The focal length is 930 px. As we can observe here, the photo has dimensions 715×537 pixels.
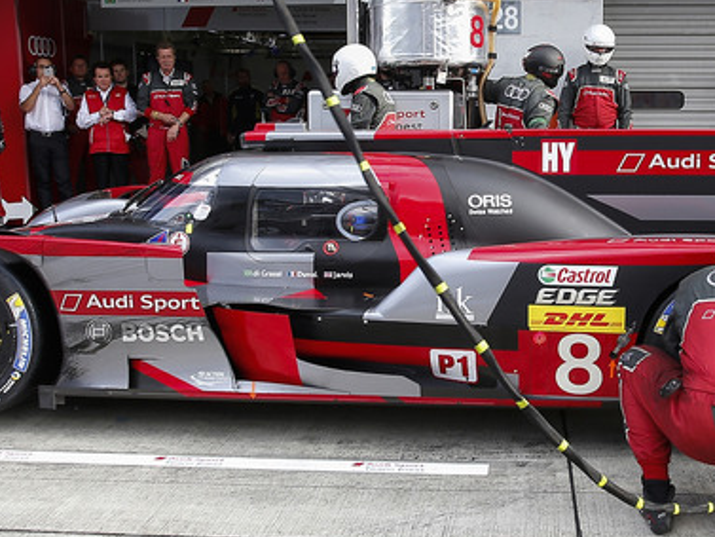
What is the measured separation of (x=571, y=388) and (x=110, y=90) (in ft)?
29.0

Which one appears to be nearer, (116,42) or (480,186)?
(480,186)

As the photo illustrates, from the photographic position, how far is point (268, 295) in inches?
162

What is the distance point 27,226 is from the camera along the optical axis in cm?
486

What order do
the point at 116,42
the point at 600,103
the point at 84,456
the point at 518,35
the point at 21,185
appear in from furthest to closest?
1. the point at 116,42
2. the point at 21,185
3. the point at 518,35
4. the point at 600,103
5. the point at 84,456

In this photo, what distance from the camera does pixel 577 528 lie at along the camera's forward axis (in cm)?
324

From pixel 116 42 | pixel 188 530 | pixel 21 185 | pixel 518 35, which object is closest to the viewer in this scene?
pixel 188 530

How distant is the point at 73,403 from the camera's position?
15.7 feet

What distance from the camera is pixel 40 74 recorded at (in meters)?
11.5

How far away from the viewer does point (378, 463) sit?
3867 mm

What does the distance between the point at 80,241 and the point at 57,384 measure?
64 centimetres

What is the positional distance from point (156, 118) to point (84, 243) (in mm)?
6969

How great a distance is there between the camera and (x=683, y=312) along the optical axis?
3.03m

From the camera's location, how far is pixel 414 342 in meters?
3.93

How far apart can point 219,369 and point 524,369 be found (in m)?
1.33

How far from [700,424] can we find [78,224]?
114 inches

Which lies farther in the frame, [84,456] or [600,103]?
[600,103]

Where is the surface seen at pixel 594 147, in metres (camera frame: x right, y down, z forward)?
(1.21, -0.62, 4.64)

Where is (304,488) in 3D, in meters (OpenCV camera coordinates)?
(-0.19, 0.84, 3.66)

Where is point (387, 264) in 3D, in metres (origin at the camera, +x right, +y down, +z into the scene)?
(0.14, -0.02, 4.02)

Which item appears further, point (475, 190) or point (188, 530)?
point (475, 190)

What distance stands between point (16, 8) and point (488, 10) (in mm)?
7767

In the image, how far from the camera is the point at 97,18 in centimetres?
1462
